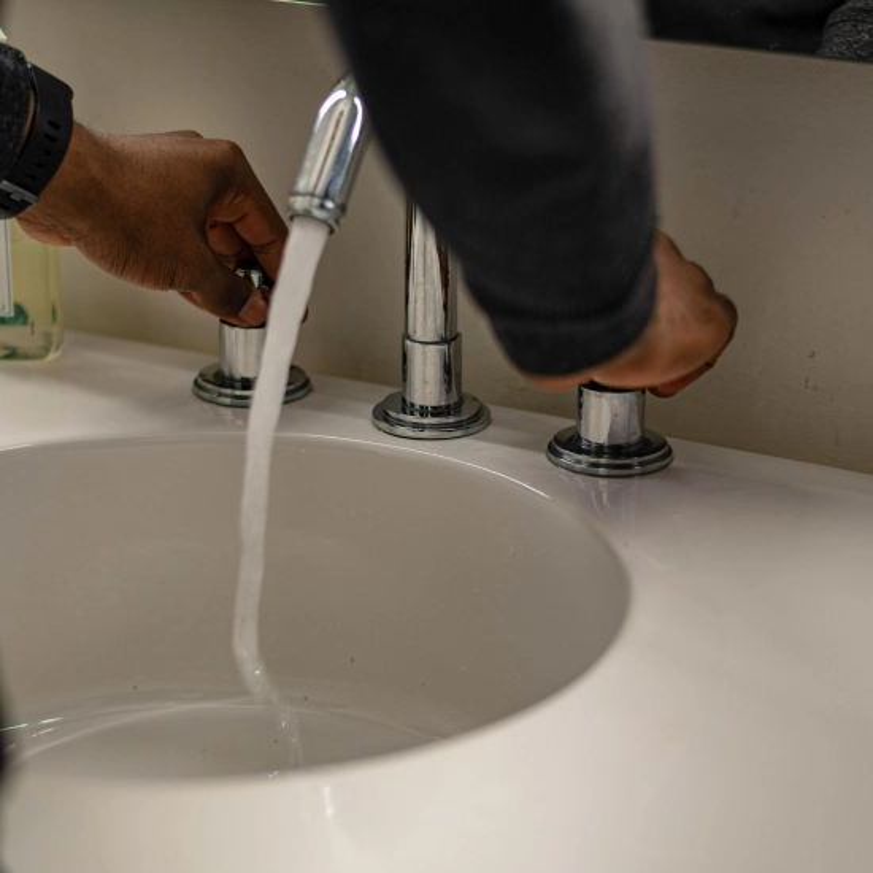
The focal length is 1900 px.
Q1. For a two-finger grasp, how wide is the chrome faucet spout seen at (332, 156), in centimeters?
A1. 2.2

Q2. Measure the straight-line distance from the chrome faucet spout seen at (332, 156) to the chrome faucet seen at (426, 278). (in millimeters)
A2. 189

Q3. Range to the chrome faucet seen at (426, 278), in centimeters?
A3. 96.6

